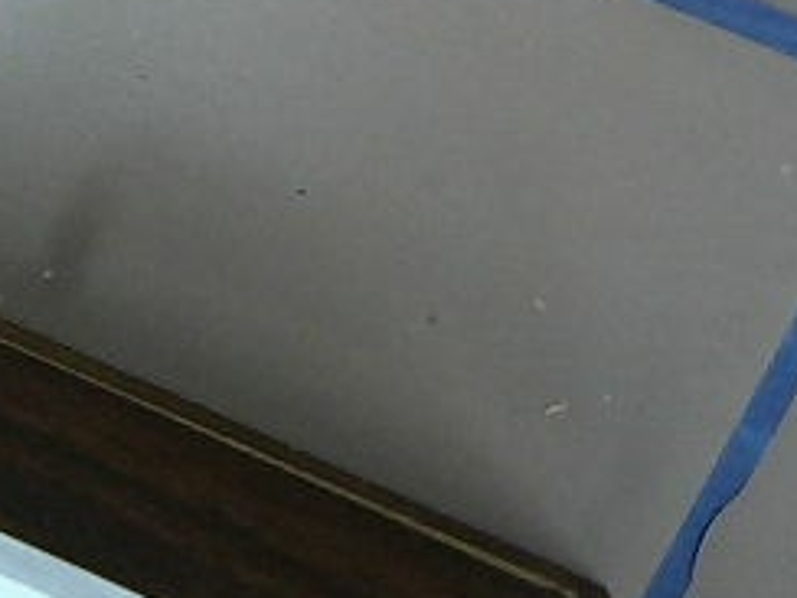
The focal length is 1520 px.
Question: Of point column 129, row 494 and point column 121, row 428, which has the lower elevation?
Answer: It's point column 121, row 428.

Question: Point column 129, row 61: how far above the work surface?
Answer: Its height is 0.0 inches.

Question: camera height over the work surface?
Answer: The camera is at 15.6 inches.

